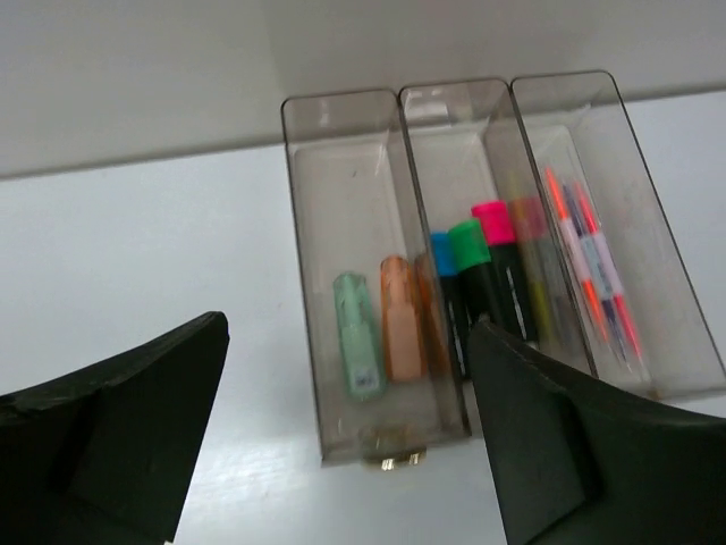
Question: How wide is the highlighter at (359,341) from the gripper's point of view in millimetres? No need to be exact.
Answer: 25 millimetres

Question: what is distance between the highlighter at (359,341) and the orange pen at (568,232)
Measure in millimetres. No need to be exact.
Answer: 177 millimetres

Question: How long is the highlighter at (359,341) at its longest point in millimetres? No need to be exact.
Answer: 88 millimetres

